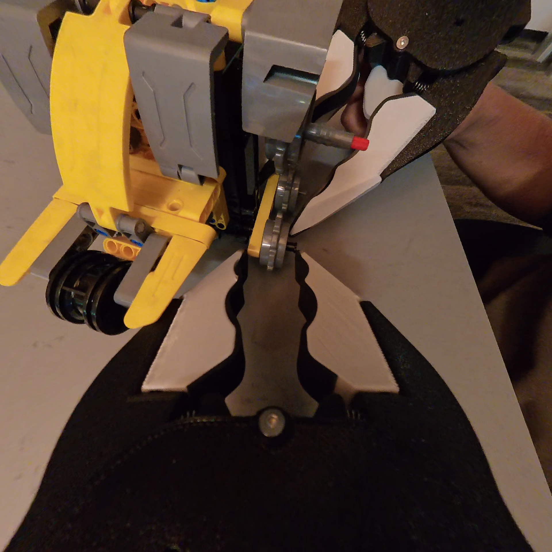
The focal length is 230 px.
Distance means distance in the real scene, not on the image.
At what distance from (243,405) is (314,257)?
11.5 cm

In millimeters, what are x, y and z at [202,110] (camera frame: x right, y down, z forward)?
(-21, -47, 65)

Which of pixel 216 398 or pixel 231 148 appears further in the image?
pixel 231 148

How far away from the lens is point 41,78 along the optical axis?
0.232 ft

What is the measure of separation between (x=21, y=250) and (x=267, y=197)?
11.7 cm

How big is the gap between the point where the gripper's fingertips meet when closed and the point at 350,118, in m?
0.124

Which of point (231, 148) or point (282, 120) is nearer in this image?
point (282, 120)

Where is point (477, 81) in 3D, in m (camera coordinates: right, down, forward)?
(0.102, -0.099, 0.117)

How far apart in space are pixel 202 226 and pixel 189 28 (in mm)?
56

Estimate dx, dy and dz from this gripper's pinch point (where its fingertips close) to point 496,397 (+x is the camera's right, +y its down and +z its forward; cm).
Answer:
(15.1, 9.8, 0.6)

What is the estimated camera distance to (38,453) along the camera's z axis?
4.78 inches

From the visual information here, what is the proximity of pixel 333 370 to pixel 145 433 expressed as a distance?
1.95 inches

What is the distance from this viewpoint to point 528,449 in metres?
0.148

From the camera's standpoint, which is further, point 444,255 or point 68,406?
point 444,255

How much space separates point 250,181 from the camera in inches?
4.86

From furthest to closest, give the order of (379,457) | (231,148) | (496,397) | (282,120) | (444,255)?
(444,255) > (496,397) > (231,148) > (282,120) > (379,457)

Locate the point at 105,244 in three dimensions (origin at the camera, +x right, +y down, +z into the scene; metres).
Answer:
(-0.071, -0.013, 0.096)

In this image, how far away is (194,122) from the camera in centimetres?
6.8

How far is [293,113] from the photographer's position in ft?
0.243

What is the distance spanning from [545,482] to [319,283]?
0.195 m

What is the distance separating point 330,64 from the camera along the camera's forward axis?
5.32 inches

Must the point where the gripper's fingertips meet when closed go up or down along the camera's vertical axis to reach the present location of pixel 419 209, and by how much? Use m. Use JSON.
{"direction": "up", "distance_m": 0.047}

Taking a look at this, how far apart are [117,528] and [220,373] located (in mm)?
33

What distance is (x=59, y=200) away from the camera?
0.091 metres

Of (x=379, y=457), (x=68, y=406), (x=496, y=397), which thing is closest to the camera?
(x=379, y=457)

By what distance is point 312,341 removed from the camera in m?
0.076

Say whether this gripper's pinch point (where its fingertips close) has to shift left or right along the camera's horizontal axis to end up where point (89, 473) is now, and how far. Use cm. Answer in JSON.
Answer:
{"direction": "left", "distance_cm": 3.8}
